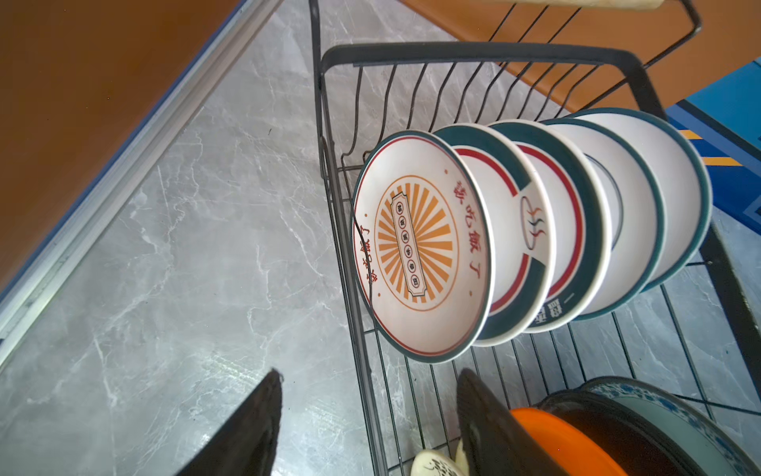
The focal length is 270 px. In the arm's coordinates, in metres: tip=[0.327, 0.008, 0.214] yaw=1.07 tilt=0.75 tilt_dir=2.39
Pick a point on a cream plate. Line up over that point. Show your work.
Cream plate: at (564, 167)
Going straight down, the gripper lands at: (325, 335)
Gap right in the image ≈ 0.149 m
Gap up in the image ≈ 0.115 m
Image right, in the arm's axes = (cos(yaw), sin(yaw)) = (cos(1.07), sin(1.07)) = (0.480, 0.877)
Image up, in the arm's axes = (-sin(yaw), cos(yaw)) = (-0.877, 0.480)
Move = gap right × image right + gap up × image up = 0.149 × (0.480, 0.877) + 0.115 × (-0.877, 0.480) = (-0.029, 0.186) m
Goal = tip + move = (0.327, 0.008) + (-0.029, 0.186) = (0.298, 0.194) m
Distance to move = √((-0.029)² + 0.186²) = 0.188 m
Lined up to begin with (within 0.02 m)? 0.188 ≥ 0.02, so no
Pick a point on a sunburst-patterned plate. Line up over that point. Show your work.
Sunburst-patterned plate: at (421, 233)
Going straight down, the gripper lands at: (325, 335)
Gap right in the image ≈ 0.066 m
Gap up in the image ≈ 0.081 m
Image right, in the arm's axes = (cos(yaw), sin(yaw)) = (cos(1.07), sin(1.07)) = (0.480, 0.877)
Image up, in the arm's axes = (-sin(yaw), cos(yaw)) = (-0.877, 0.480)
Move = gap right × image right + gap up × image up = 0.066 × (0.480, 0.877) + 0.081 × (-0.877, 0.480) = (-0.039, 0.097) m
Goal = tip + move = (0.327, 0.008) + (-0.039, 0.097) = (0.288, 0.105) m
Distance to move = √((-0.039)² + 0.097²) = 0.105 m
Lined up to begin with (within 0.02 m)? 0.105 ≥ 0.02, so no
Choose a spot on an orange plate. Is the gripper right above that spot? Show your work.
Orange plate: at (574, 452)
Going straight down, the gripper lands at: (325, 335)
Gap right in the image ≈ 0.185 m
Gap up in the image ≈ -0.075 m
Image right, in the arm's axes = (cos(yaw), sin(yaw)) = (cos(1.07), sin(1.07)) = (0.480, 0.877)
Image up, in the arm's axes = (-sin(yaw), cos(yaw)) = (-0.877, 0.480)
Move = gap right × image right + gap up × image up = 0.185 × (0.480, 0.877) + (-0.075) × (-0.877, 0.480) = (0.155, 0.126) m
Goal = tip + move = (0.327, 0.008) + (0.155, 0.126) = (0.482, 0.134) m
Distance to move = √(0.155² + 0.126²) = 0.200 m
Lined up (within 0.02 m)? 0.200 ≥ 0.02, so no
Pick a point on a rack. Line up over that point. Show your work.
Rack: at (416, 394)
Going straight down, the gripper lands at: (325, 335)
Gap right in the image ≈ 0.101 m
Gap up in the image ≈ -0.060 m
Image right, in the arm's axes = (cos(yaw), sin(yaw)) = (cos(1.07), sin(1.07)) = (0.480, 0.877)
Image up, in the arm's axes = (-sin(yaw), cos(yaw)) = (-0.877, 0.480)
Move = gap right × image right + gap up × image up = 0.101 × (0.480, 0.877) + (-0.060) × (-0.877, 0.480) = (0.101, 0.060) m
Goal = tip + move = (0.327, 0.008) + (0.101, 0.060) = (0.428, 0.068) m
Distance to move = √(0.101² + 0.060²) = 0.117 m
Lined up to begin with (within 0.02 m)? 0.117 ≥ 0.02, so no
